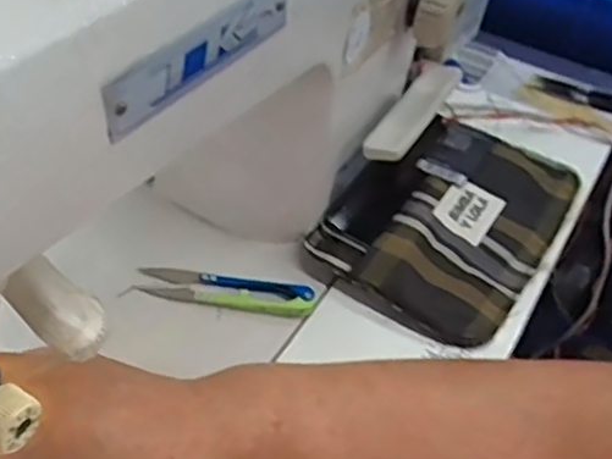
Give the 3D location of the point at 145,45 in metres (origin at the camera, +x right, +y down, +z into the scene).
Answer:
(-0.051, -0.058, 0.232)

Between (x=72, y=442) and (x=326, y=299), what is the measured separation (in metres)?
0.190

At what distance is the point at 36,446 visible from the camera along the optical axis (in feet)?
0.913

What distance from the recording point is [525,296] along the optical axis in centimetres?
45.0

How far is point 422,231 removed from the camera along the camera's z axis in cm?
45.8

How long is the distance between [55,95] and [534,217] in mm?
363

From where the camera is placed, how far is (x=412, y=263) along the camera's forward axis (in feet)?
1.450

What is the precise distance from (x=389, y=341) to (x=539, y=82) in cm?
31.5

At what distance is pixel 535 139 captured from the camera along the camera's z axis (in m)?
0.570

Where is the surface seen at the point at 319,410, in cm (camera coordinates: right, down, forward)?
(0.6, 8.0, 31.6)

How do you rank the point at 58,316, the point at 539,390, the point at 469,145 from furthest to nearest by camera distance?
the point at 469,145, the point at 539,390, the point at 58,316

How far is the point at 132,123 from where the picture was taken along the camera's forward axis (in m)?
0.237

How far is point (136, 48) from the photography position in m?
0.227

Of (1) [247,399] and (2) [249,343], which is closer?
(1) [247,399]

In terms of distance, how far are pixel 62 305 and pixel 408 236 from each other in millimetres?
251

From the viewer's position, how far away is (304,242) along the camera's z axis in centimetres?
45.0

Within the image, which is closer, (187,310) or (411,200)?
(187,310)

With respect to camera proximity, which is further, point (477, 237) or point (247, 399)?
point (477, 237)

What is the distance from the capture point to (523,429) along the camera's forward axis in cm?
32.0

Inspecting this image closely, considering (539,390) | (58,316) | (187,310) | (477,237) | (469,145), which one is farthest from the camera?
(469,145)

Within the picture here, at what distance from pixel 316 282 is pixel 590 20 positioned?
36.1 centimetres

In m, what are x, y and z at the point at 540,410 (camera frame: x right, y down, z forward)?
(0.102, 0.080, 0.325)

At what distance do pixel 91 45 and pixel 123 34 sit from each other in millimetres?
12
